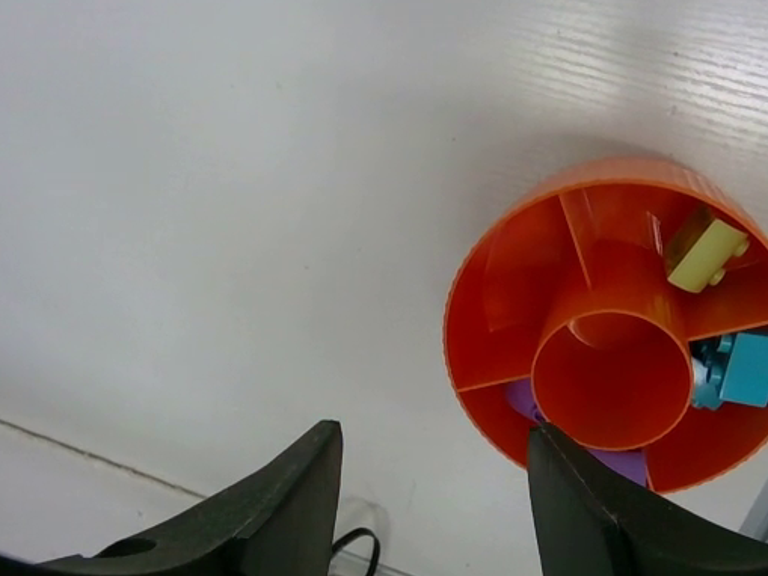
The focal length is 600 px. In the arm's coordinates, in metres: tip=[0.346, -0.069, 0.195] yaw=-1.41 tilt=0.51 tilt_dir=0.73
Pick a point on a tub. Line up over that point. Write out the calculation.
Tub: pixel (466, 303)
Going straight down, the gripper lands at: (540, 243)
Gap right in the picture ≈ -0.027 m
Gap up in the picture ≈ -0.019 m
Picture right, in the arm's axes = (cos(yaw), sin(yaw)) = (cos(-1.41), sin(-1.41)) = (0.160, -0.987)
Picture up, in the arm's axes = (-sin(yaw), cos(yaw)) = (0.987, 0.160)
Move = gap right * picture right + gap up * picture up = -0.027 * (0.160, -0.987) + (-0.019) * (0.987, 0.160) = (-0.023, 0.024) m
New position = tip + move = (0.346, -0.069) + (-0.023, 0.024) = (0.323, -0.045) m
Length of the move = sqrt((-0.023)^2 + 0.024^2) = 0.033 m
Lined up before the move (within 0.02 m)? 0.033 >= 0.02, so no
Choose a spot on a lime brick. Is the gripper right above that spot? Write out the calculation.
Lime brick: pixel (705, 254)
Going straight down, the gripper lands at: (540, 243)
Gap right in the picture ≈ 0.075 m
Gap up in the picture ≈ 0.014 m
Picture right, in the arm's axes = (cos(yaw), sin(yaw)) = (cos(-1.41), sin(-1.41)) = (0.160, -0.987)
Picture up, in the arm's axes = (-sin(yaw), cos(yaw)) = (0.987, 0.160)
Move = gap right * picture right + gap up * picture up = 0.075 * (0.160, -0.987) + 0.014 * (0.987, 0.160) = (0.026, -0.072) m
New position = tip + move = (0.346, -0.069) + (0.026, -0.072) = (0.372, -0.141) m
Length of the move = sqrt(0.026^2 + (-0.072)^2) = 0.077 m
Lined up (within 0.02 m)? 0.077 >= 0.02, so no
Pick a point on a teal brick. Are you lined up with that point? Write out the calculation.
Teal brick: pixel (749, 370)
Going straight down, the gripper lands at: (540, 243)
Gap right in the picture ≈ 0.097 m
Gap up in the picture ≈ -0.027 m
Picture right, in the arm's axes = (cos(yaw), sin(yaw)) = (cos(-1.41), sin(-1.41)) = (0.160, -0.987)
Picture up, in the arm's axes = (-sin(yaw), cos(yaw)) = (0.987, 0.160)
Move = gap right * picture right + gap up * picture up = 0.097 * (0.160, -0.987) + (-0.027) * (0.987, 0.160) = (-0.011, -0.100) m
New position = tip + move = (0.346, -0.069) + (-0.011, -0.100) = (0.335, -0.169) m
Length of the move = sqrt((-0.011)^2 + (-0.100)^2) = 0.101 m
Lined up (within 0.02 m)? 0.101 >= 0.02, so no
